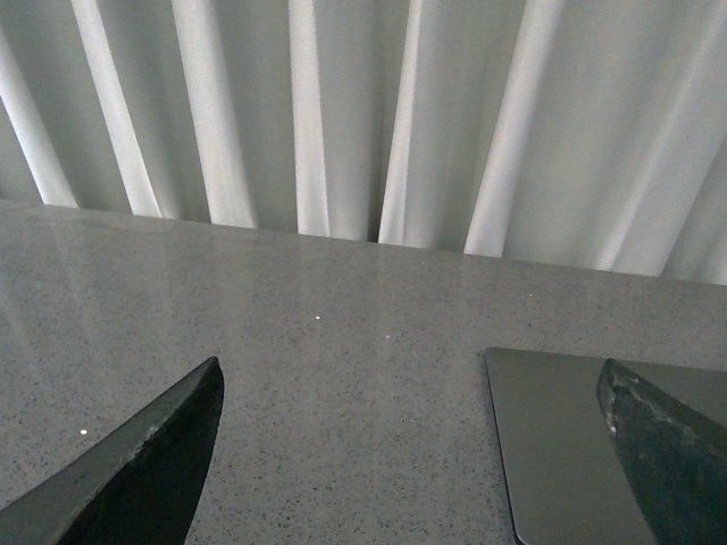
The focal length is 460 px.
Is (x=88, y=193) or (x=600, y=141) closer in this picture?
(x=600, y=141)

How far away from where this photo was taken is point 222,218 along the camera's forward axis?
0.712 metres

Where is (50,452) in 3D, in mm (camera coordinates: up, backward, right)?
(-139, -358, -250)

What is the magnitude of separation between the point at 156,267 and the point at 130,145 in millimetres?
197

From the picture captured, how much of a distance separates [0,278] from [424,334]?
20.81 inches

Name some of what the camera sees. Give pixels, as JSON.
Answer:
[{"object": "laptop", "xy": [551, 444]}]

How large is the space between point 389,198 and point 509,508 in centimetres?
42.5

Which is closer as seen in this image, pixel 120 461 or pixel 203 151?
pixel 120 461

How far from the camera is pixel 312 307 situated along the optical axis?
1.776 ft

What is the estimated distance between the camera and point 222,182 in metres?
0.672

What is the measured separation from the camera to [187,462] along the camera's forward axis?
83 millimetres

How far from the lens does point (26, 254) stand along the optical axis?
612 mm

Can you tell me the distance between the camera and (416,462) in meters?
0.366

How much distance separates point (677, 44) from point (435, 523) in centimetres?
56.4

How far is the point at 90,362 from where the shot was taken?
0.444 m

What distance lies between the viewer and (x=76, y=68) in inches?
25.19

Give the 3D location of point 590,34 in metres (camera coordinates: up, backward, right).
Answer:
(0.283, -0.520, 0.263)

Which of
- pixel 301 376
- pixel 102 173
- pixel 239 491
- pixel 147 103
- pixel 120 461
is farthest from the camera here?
pixel 102 173
